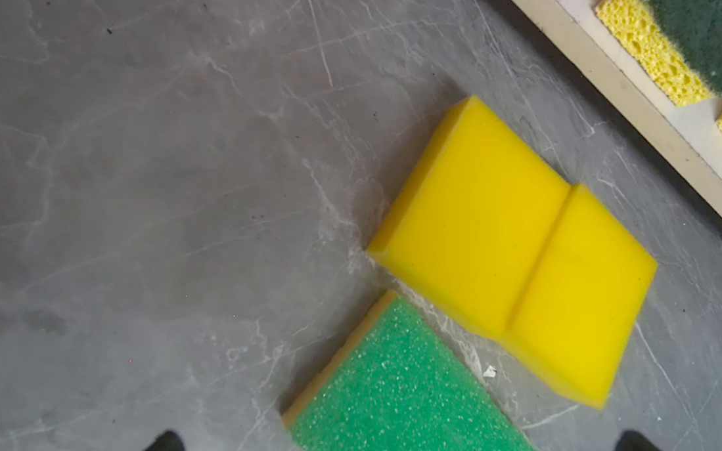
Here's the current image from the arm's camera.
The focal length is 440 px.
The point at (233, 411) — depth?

It's roughly 18.9 cm from the lens.

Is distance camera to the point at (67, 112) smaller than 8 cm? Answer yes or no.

no

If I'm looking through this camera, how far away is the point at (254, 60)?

Its depth is about 19.7 cm.

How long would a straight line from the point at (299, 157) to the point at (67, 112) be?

Straight line: 8.6 cm.

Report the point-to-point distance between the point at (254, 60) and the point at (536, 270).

Somewhere around 16.0 cm.

